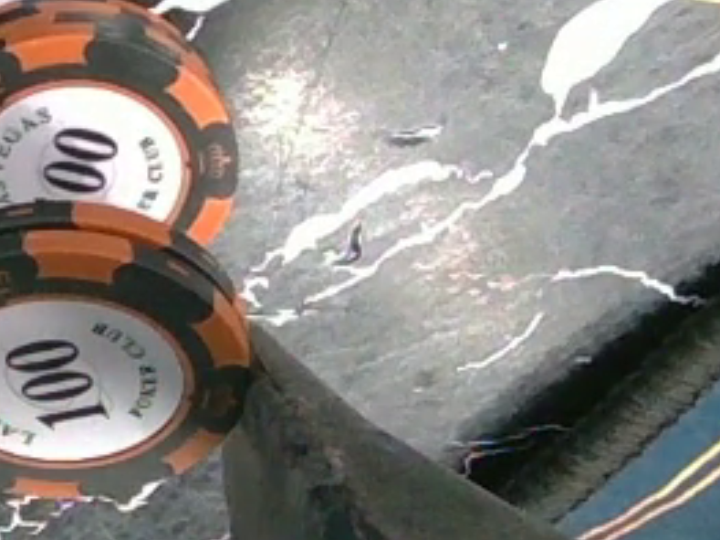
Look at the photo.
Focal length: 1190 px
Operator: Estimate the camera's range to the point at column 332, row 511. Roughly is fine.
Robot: 0.09m
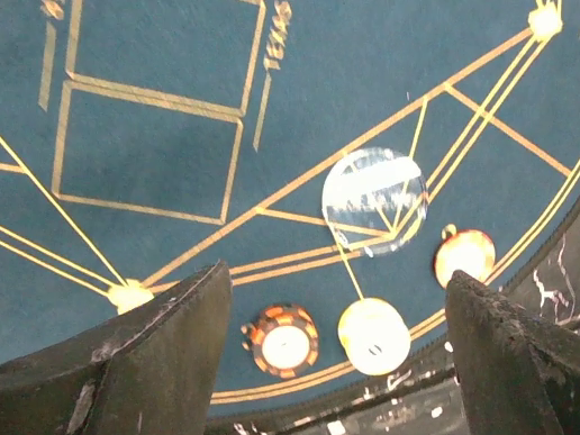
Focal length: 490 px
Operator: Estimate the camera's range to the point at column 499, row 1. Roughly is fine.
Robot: 0.27m
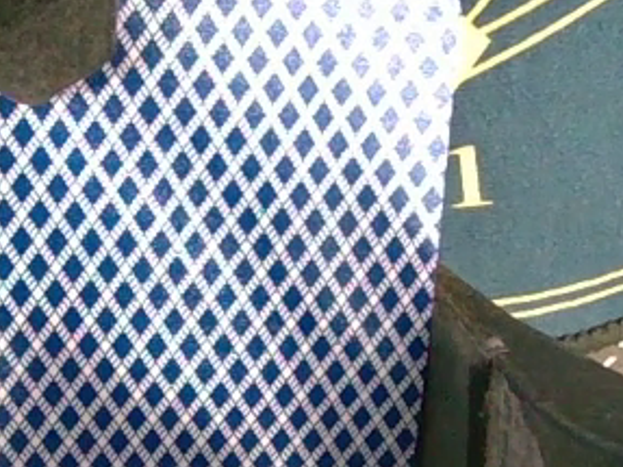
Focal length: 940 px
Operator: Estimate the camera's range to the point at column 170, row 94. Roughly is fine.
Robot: 0.10m
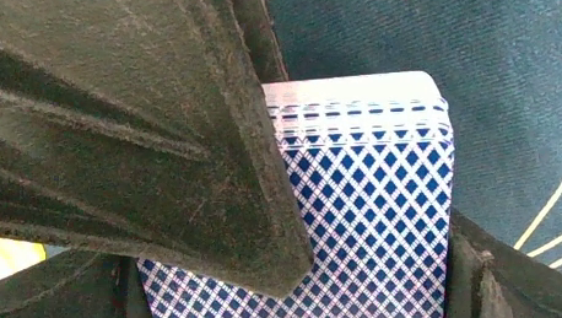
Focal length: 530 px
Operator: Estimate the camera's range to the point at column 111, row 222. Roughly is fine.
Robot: 0.08m
